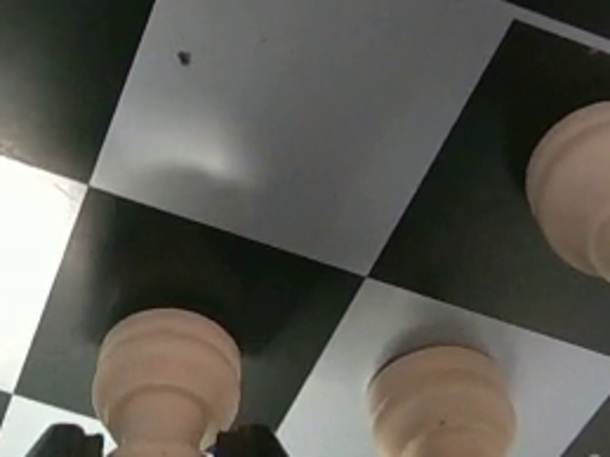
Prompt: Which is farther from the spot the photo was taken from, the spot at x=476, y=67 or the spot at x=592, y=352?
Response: the spot at x=592, y=352

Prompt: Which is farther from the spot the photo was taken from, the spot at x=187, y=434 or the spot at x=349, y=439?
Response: the spot at x=349, y=439

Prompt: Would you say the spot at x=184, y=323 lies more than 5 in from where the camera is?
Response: no

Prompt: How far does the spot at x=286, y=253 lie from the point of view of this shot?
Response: 4.0 in

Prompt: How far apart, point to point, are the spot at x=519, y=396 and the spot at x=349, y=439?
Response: 0.8 in

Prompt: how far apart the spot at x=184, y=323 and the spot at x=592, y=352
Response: 1.8 in

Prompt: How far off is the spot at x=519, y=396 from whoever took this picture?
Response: 4.5 in

